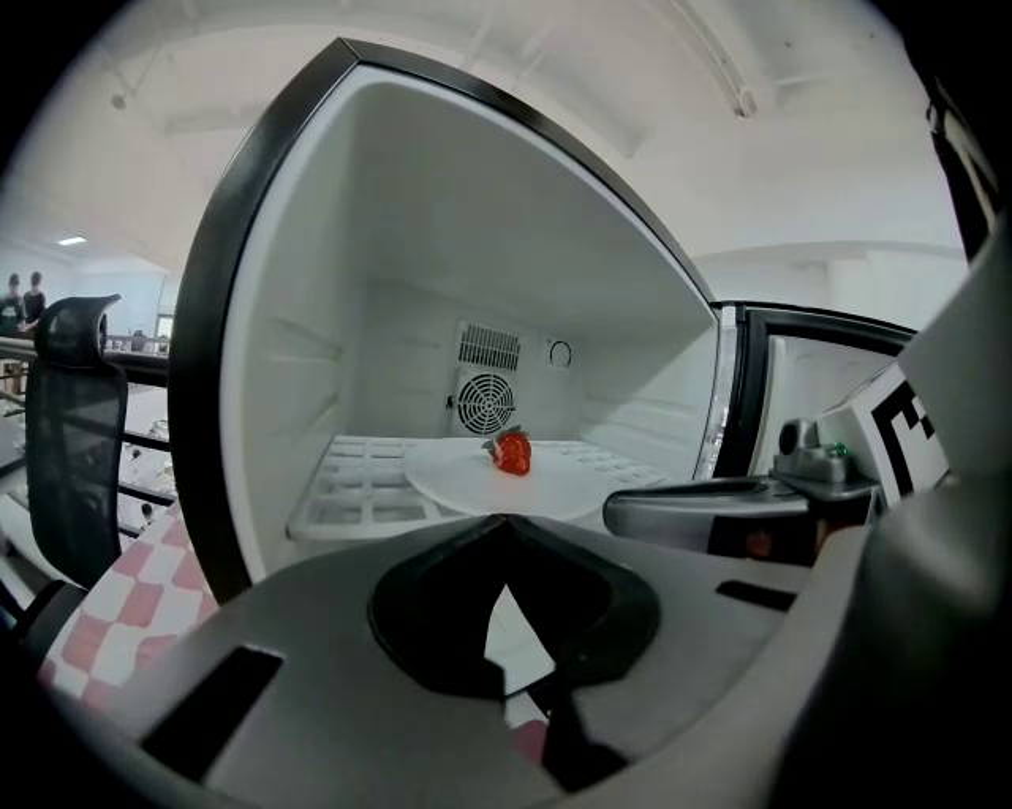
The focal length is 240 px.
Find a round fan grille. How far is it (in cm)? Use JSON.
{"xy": [479, 398], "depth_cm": 29.5}
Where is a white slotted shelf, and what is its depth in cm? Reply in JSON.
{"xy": [354, 482], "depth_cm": 13.5}
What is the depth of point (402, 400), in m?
0.258
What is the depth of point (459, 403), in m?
0.287
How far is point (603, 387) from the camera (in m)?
0.350
